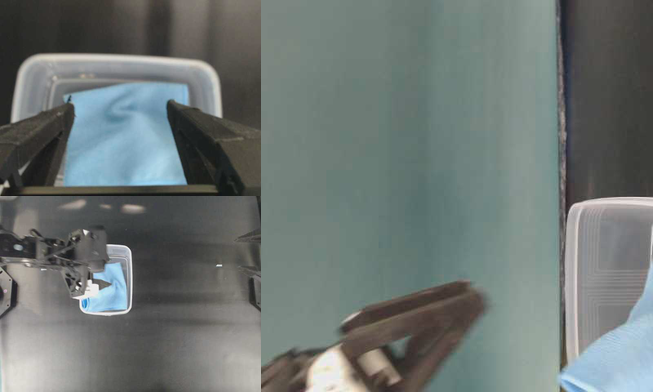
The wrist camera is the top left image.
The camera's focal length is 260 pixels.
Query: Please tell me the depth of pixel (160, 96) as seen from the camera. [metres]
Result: About 0.301 m.
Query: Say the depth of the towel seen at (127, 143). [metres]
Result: About 0.290 m.
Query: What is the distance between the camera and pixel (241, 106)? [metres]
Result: About 0.323 m.
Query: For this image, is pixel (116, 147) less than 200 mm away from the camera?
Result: No.
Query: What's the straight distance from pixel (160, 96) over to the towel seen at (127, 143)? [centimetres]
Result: About 6.6 cm.
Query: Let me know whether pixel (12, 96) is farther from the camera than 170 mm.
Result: Yes.
